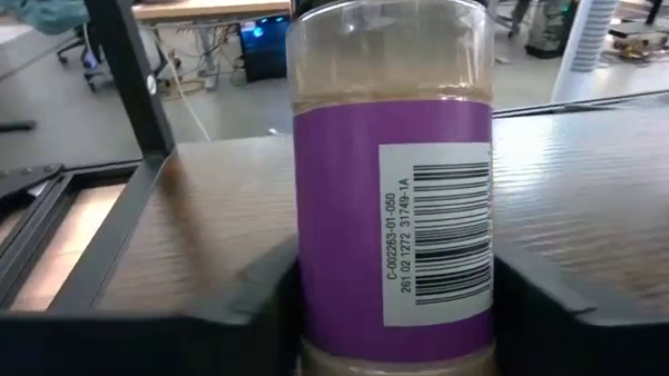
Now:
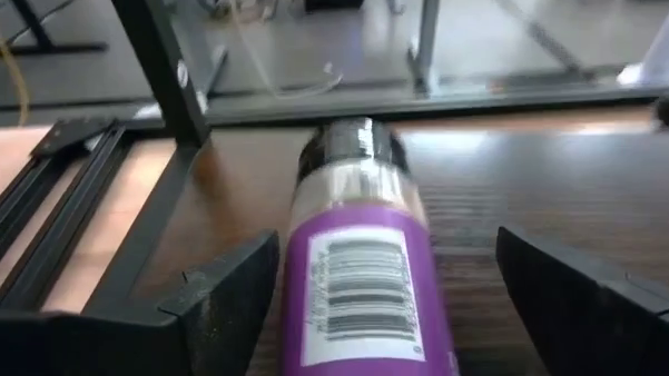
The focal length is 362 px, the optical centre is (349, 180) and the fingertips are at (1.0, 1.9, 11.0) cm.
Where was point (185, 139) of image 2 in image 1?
[151, 148]
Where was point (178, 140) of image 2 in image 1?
[145, 149]
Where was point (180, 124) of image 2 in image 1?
[147, 131]
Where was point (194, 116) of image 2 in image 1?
[161, 122]
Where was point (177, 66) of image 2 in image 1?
[147, 76]
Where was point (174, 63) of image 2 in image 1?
[144, 73]
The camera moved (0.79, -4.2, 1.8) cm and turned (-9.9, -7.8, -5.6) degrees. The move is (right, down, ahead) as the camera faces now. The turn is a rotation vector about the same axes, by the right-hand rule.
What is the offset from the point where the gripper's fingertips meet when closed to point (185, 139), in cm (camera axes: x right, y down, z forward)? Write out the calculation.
Same point in image 1: (151, 148)
Lens distortion: small
With the camera's turn undone = (151, 148) rotated by (9.9, 7.8, 5.6) degrees = (212, 71)
Disparity in y = 71 - 139 = -68 px
Pixels from centre = 71 - 180 = -109 px
Depth = (focal length * move down - pixels from centre * move ahead) / disparity = (362 * (-4.2) - (-109) * 1.8) / (-68) = (-1520.4 - (-196.2)) / (-68) = -1324.2 / (-68) = 19.5 cm
Right of the camera = (x - centre x) * depth / focal length = (185 - 349) * 19.5 / 362 = -8.8 cm
Down from the camera = (y - centre y) * depth / focal length = (139 - 180) * 19.5 / 362 = -2.2 cm
Offset = (right, down, depth) - fingertips = (-8.8, -2.2, 19.5) - (1.0, 1.9, 11.0) = (-9.8, -4.1, 8.5) cm
Between the fingers? no
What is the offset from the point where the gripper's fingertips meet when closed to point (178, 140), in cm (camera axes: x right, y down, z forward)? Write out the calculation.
Same point in image 1: (145, 149)
Lens distortion: small
With the camera's turn undone = (145, 149) rotated by (9.9, 7.8, 5.6) degrees = (207, 71)
Disparity in y = 71 - 140 = -69 px
Pixels from centre = 71 - 180 = -109 px
Depth = (focal length * move down - pixels from centre * move ahead) / disparity = (362 * (-4.2) - (-109) * 1.8) / (-69) = (-1520.4 - (-196.2)) / (-69) = -1324.2 / (-69) = 19.2 cm
Right of the camera = (x - centre x) * depth / focal length = (178 - 349) * 19.2 / 362 = -9.1 cm
Down from the camera = (y - centre y) * depth / focal length = (140 - 180) * 19.2 / 362 = -2.1 cm
Offset = (right, down, depth) - fingertips = (-9.1, -2.1, 19.2) - (1.0, 1.9, 11.0) = (-10.1, -4.0, 8.2) cm
Between the fingers? no
